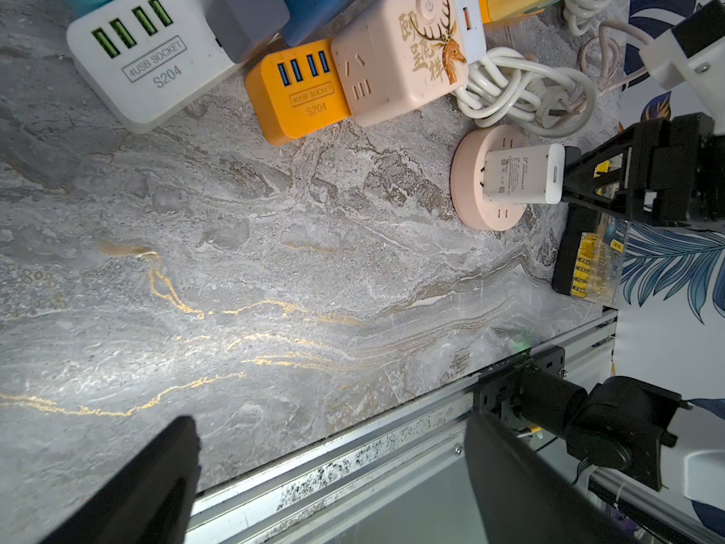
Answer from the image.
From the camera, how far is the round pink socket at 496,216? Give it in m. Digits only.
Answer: 0.351
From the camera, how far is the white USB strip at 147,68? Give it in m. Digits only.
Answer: 0.155
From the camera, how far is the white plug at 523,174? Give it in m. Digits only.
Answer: 0.305
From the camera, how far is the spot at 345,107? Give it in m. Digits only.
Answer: 0.220
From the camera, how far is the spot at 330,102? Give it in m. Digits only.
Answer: 0.214
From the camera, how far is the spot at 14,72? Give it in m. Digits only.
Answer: 0.146
